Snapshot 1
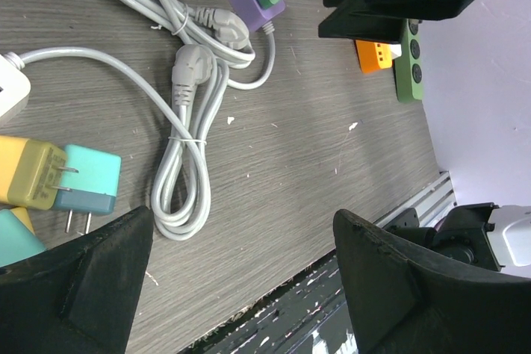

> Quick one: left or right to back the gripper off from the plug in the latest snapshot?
Right
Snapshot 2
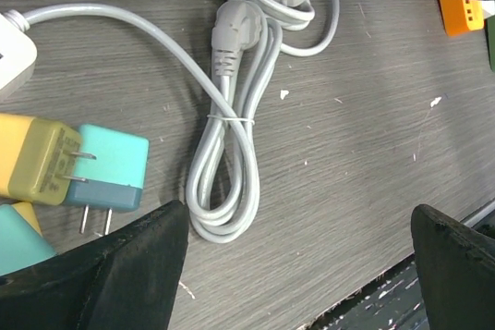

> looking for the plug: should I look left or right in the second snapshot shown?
Left
